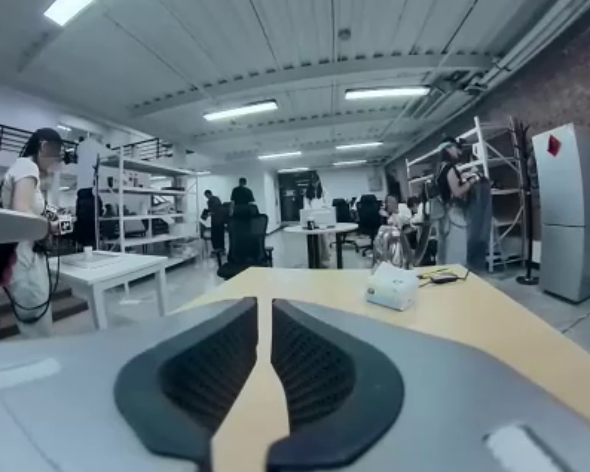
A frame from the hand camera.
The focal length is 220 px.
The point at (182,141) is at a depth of 416 cm.
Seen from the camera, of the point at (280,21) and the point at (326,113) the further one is the point at (326,113).
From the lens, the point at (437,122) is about 386 cm away.
